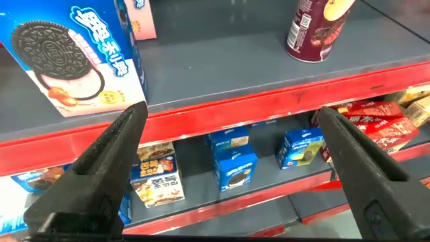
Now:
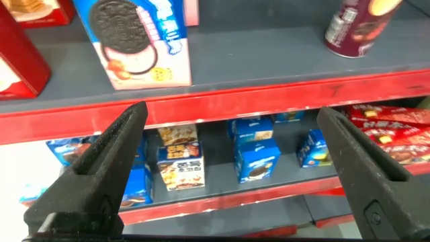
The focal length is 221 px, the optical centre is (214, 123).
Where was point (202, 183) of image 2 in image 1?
[182, 196]
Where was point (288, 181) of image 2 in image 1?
[269, 185]
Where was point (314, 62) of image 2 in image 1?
[276, 70]
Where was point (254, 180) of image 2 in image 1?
[235, 187]
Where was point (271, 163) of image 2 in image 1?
[249, 169]
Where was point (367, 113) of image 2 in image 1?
[339, 110]
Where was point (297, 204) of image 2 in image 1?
[283, 203]
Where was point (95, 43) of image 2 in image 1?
[28, 71]
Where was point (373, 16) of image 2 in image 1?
[328, 21]
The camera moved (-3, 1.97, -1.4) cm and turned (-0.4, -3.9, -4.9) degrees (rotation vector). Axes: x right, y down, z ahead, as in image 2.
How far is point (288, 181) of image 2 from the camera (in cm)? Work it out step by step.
In image 1: (269, 185)
Lens distortion: small
Corrected for the turn = (269, 185) rotated by (0.4, 3.9, 4.9) degrees = (280, 190)
Parallax in y = 190 - 181 = 9 px, too small to triangulate
Estimated depth: about 65.3 cm
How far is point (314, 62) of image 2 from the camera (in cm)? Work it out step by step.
In image 1: (276, 70)
Lens distortion: small
Corrected for the turn = (276, 70) rotated by (0.4, 3.9, 4.9) degrees = (297, 73)
Parallax in x = 297 - 314 = -17 px
Pixels from centre = 297 - 214 = 83 px
Depth = (focal length * move right - pixels from centre * move ahead) / parallax = (221 * (-3) - 83 * (-1.4)) / (-17) = (-663 - (-116.2)) / (-17) = -546.8 / (-17) = 32.2 cm
